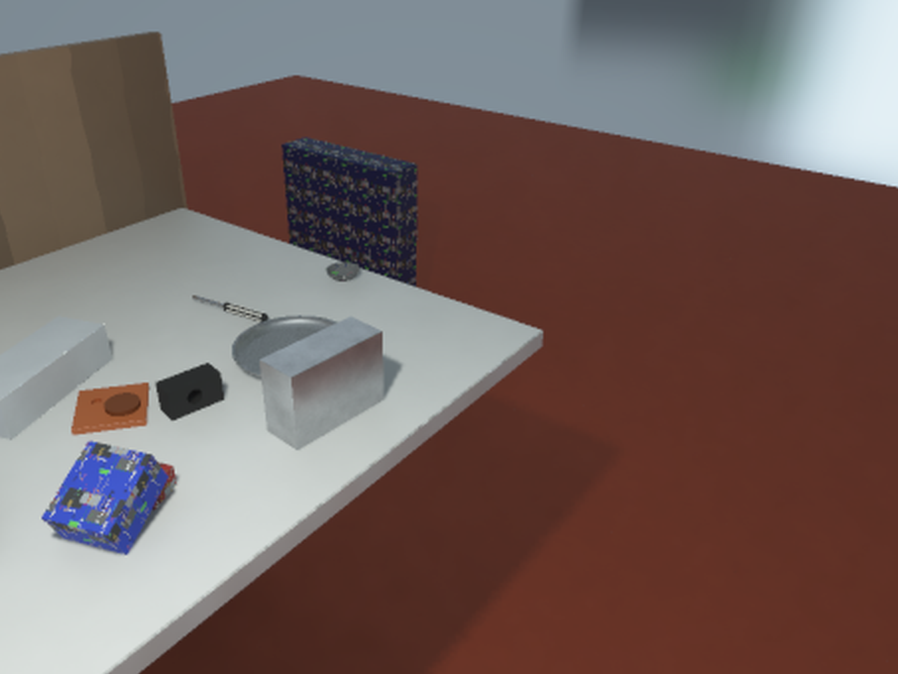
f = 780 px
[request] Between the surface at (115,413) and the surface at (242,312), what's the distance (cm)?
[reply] about 28.1 cm
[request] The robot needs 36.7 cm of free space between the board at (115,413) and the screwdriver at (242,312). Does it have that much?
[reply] no
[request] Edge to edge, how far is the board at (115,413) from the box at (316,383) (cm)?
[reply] about 14.5 cm
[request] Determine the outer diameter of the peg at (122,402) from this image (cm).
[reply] about 4.2 cm
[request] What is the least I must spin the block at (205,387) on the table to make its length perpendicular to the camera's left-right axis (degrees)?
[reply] about 45°
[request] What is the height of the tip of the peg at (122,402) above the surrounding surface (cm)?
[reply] about 0.6 cm
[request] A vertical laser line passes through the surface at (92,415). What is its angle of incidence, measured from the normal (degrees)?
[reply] about 1°
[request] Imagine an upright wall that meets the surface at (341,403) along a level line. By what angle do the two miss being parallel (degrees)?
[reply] about 0°
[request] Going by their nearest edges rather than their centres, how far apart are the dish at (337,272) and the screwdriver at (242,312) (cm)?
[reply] about 15.4 cm
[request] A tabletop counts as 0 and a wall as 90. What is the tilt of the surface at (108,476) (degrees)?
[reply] about 22°
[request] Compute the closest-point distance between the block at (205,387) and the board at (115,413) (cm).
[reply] about 1.5 cm
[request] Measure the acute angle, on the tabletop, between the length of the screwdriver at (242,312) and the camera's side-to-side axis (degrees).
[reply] about 27°
